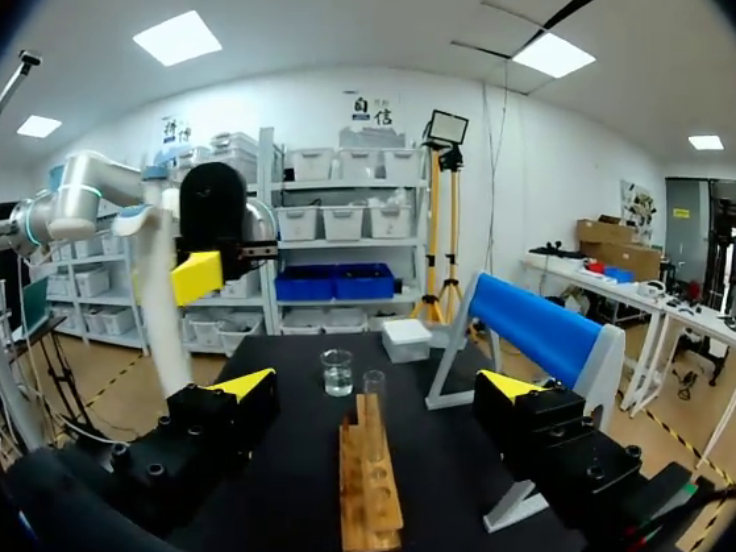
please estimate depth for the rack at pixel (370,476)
25.2 centimeters
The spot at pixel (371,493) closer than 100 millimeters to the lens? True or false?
false
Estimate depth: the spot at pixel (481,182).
244.8 centimeters
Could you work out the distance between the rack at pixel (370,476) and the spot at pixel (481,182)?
270.7 centimeters
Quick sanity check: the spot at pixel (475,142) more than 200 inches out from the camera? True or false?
false
